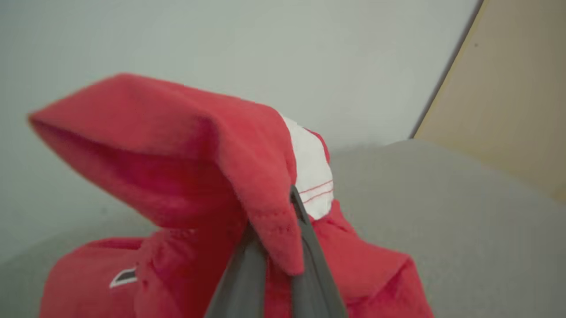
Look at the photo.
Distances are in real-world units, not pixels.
I'd like to know the distance between the point at (404,66) and the point at (336,92).
Answer: 27.7 cm
delta depth the point at (404,94) vs the point at (404,66)?
Answer: 9.7 cm
Distance from the point at (300,55) to the point at (404,94)?
Answer: 49.2 cm
Looking at this photo, what's the depth of the point at (111,39)?
Answer: 22.3 cm
From the camera, how far is the point at (96,196)?
Answer: 30.6 cm
